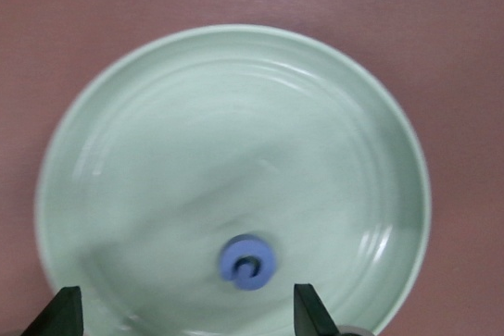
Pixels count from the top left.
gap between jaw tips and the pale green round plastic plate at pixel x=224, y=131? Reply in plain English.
About 83 millimeters.

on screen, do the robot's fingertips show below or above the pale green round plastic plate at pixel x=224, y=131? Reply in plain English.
The robot's fingertips appear below the pale green round plastic plate at pixel x=224, y=131 in the photo.

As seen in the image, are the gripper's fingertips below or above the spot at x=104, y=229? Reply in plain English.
The gripper's fingertips appear below the spot at x=104, y=229 in the image.

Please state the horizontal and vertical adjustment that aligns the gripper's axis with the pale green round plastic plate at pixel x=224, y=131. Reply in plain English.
Move the gripper 18 millimeters right and 71 millimeters up.

